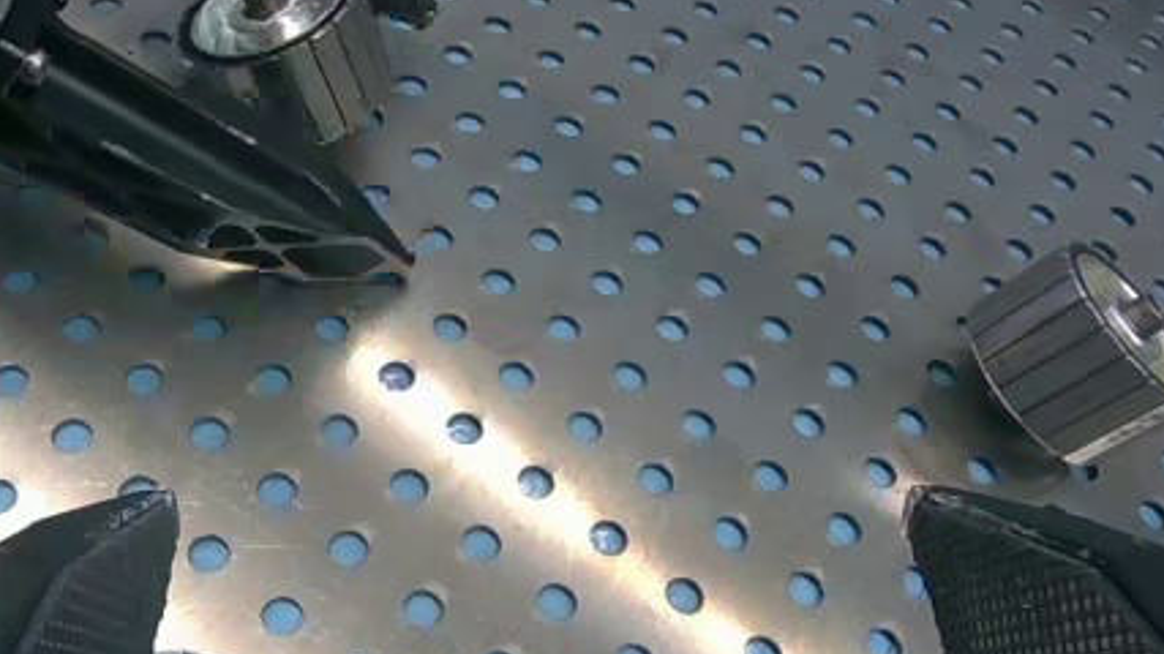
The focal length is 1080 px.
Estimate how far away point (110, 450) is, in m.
0.18
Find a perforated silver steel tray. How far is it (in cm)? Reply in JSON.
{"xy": [789, 55], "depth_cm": 27.4}
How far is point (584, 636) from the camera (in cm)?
17.8
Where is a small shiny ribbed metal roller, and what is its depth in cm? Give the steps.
Position in the image: (1078, 350)
Edge pixels: (1033, 262), (1122, 440)
Apparent span = √((1122 - 1033)² + (440 - 262)²) = 199 px
Real span ≈ 3.7 cm
Depth = focal length × real span / apparent span = 1080 × 3.7 / 199 = 20.1 cm
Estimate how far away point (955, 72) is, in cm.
28.4
